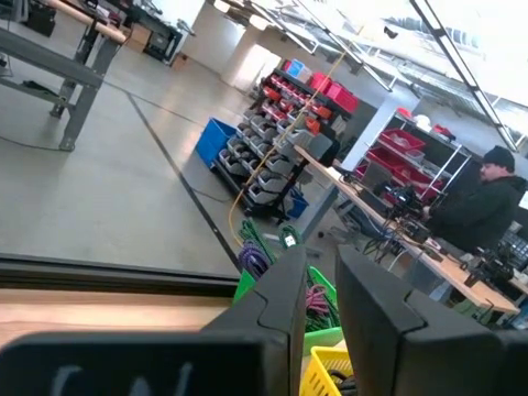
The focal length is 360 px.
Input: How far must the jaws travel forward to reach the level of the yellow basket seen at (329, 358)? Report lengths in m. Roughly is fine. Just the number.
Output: 0.19
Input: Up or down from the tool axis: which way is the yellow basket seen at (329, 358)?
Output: down
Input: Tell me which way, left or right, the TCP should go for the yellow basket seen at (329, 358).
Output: right
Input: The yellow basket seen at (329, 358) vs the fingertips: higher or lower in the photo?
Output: lower
